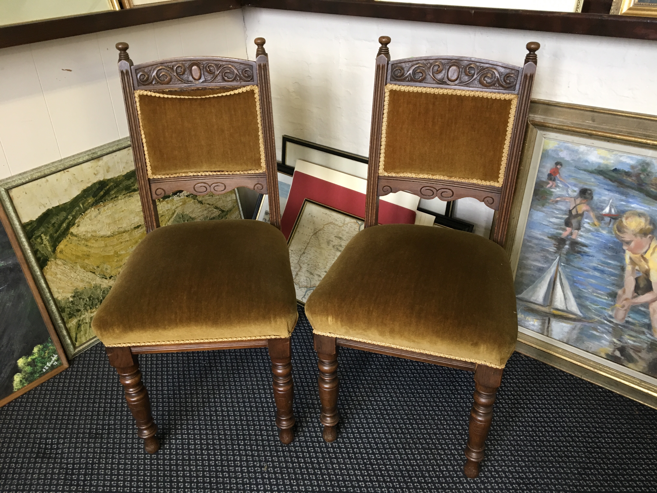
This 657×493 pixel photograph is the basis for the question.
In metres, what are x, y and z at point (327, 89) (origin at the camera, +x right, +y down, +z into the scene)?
(-0.01, -0.64, 2.11)

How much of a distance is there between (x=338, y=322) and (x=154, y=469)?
0.78m

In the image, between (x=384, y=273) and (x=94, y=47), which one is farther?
(x=94, y=47)

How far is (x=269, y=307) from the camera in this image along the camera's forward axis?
1377mm

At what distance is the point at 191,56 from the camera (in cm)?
162

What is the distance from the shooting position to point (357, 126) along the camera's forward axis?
2.09 m

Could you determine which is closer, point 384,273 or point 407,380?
point 384,273

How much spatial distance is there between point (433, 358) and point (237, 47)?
1613 mm

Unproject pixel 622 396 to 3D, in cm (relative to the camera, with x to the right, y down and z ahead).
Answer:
(104, 53, 183)

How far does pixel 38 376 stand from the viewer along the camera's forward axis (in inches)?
75.5

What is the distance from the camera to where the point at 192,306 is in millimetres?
1381

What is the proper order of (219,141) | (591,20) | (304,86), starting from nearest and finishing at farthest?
(591,20), (219,141), (304,86)

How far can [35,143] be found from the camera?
170 centimetres

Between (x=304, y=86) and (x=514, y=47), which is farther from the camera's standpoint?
(x=304, y=86)

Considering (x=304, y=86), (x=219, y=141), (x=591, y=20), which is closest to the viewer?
(x=591, y=20)

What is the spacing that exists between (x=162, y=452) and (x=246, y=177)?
3.06 ft

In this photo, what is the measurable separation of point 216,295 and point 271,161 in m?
0.53

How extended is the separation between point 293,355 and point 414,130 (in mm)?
994

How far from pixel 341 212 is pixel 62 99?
110 centimetres

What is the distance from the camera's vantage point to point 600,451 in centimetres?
164

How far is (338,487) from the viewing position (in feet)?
5.07

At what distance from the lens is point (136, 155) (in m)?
1.65

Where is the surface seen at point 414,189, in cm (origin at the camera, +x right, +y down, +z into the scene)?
(28, -18, 167)
